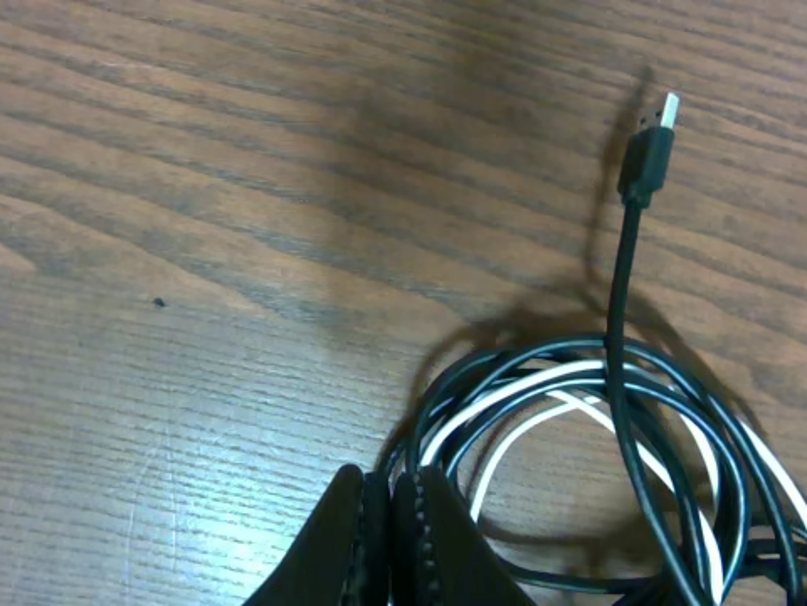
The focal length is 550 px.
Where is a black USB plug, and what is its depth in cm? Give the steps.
Pixel: (644, 169)
Opposite edges: (627, 143), (670, 153)
Size in the image = √((670 - 627)² + (153 - 143)²) = 44 px
Real size ≈ 1.3 cm
Depth = focal length × real size / size in the image = 550 × 1.3 / 44 = 16.2 cm
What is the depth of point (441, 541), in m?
0.067
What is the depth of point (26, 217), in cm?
17.2
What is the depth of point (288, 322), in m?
0.178
